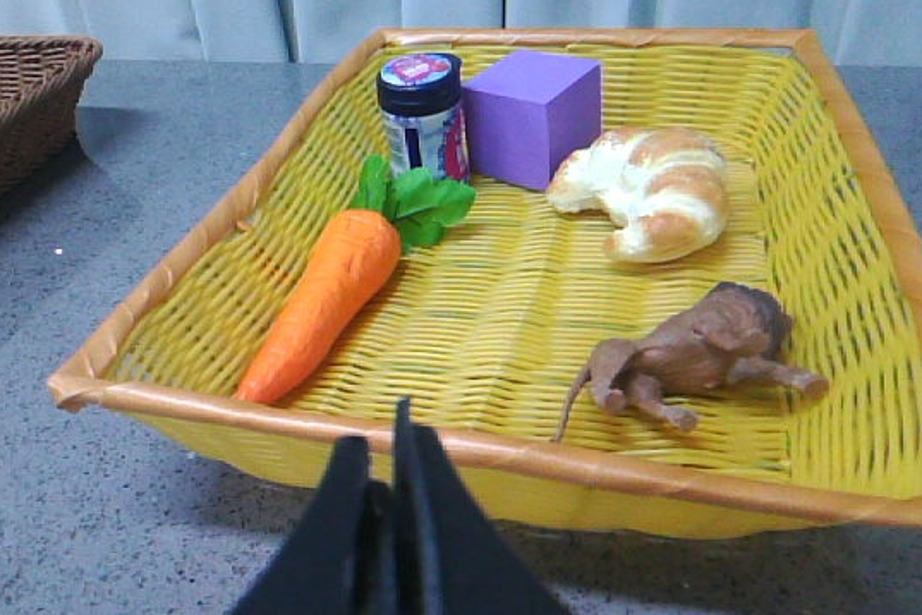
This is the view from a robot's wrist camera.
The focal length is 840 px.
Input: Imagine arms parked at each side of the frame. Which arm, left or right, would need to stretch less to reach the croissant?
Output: right
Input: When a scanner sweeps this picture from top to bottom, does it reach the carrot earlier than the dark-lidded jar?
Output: no
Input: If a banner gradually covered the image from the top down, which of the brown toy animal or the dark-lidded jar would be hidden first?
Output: the dark-lidded jar
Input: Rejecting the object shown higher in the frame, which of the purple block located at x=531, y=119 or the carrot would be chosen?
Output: the carrot
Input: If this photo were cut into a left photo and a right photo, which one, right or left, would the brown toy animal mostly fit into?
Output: right
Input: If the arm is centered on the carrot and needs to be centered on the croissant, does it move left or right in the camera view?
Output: right
